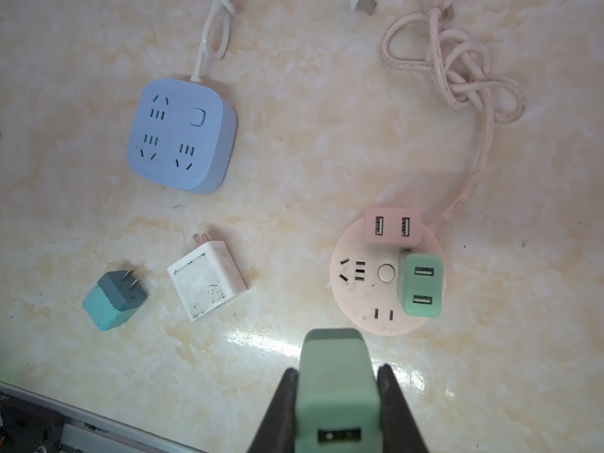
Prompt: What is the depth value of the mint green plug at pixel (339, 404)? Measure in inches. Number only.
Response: 2.9

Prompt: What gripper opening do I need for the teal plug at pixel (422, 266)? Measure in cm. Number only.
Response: 2.9

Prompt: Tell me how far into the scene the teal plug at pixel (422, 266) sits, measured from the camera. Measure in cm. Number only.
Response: 17.9

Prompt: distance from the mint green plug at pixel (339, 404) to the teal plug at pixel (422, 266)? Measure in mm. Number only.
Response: 123

